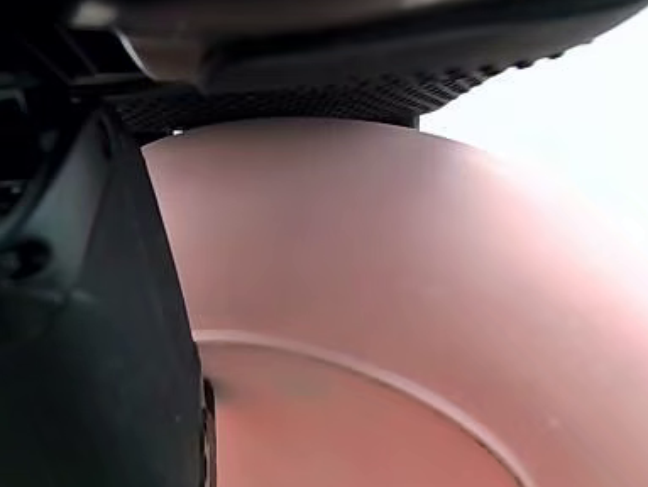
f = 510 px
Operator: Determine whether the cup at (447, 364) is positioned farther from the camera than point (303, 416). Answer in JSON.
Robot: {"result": false}
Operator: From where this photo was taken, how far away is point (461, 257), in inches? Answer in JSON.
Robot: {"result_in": 3.9}
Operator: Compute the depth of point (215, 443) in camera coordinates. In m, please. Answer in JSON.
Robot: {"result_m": 0.115}
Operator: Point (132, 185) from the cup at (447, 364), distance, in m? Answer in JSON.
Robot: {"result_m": 0.067}
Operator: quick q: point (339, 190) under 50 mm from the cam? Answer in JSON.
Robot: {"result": false}
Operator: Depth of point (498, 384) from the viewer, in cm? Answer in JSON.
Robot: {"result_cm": 10.2}
